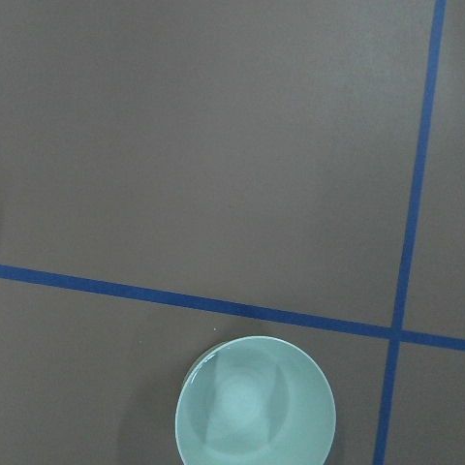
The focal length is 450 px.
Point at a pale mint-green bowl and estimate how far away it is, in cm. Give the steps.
Location: (257, 406)
Edge pixels: (178, 400), (333, 400)
Apparent span = 333 - 178 = 155 px
Actual span: about 11.7 cm
Depth = focal length * actual span / apparent span = 450 * 11.7 / 155 = 34.0 cm
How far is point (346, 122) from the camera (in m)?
0.386
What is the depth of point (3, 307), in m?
0.341
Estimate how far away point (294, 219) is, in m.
0.377
